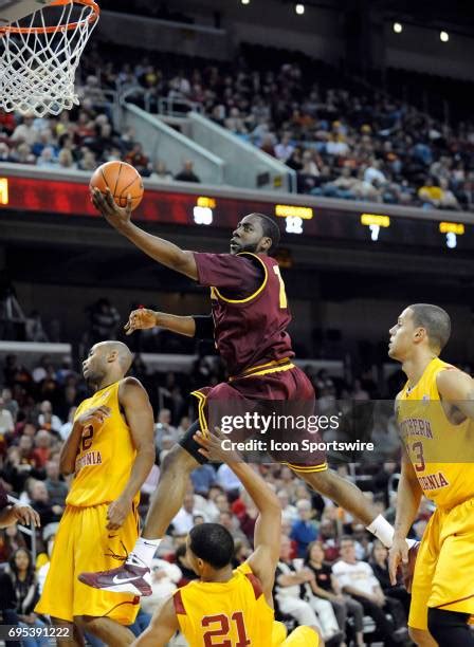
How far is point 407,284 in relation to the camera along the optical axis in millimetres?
24469

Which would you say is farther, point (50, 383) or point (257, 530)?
point (50, 383)

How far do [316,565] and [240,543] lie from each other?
0.97 meters

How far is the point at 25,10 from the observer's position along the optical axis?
7324mm

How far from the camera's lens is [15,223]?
717 inches

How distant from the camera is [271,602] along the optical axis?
6066 mm

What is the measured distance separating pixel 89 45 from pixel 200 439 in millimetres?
18387

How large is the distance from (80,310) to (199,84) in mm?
5158

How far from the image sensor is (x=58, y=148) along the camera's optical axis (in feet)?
58.2

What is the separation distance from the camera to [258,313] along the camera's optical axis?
671 centimetres

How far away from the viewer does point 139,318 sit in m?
6.74

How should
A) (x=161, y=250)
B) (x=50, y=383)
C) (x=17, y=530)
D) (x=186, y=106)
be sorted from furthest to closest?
1. (x=186, y=106)
2. (x=50, y=383)
3. (x=17, y=530)
4. (x=161, y=250)

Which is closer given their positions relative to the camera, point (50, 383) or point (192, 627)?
point (192, 627)

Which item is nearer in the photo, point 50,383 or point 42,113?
point 42,113

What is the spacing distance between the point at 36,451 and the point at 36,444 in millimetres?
145

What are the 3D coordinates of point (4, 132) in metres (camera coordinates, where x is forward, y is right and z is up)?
(17.83, -3.49, 2.87)

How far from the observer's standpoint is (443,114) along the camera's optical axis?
2850cm

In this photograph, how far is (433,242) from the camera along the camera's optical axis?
1945cm

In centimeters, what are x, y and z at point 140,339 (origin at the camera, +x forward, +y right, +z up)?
(1970, -161, -27)

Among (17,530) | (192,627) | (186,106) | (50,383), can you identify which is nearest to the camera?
(192,627)

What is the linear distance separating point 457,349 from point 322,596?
51.2ft

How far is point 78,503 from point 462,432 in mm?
2286

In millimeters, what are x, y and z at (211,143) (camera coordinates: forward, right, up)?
(21547, -471, 3281)
